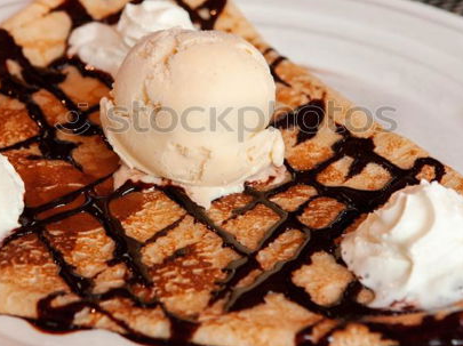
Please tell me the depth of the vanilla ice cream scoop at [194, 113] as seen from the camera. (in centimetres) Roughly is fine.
Around 39 centimetres.
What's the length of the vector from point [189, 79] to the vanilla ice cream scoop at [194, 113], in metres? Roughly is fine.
Around 0.01 metres, point to point.
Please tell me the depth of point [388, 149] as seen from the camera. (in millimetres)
It's roughly 402 millimetres from the lens.
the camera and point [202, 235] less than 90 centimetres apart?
Yep
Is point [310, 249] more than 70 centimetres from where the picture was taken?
Nope
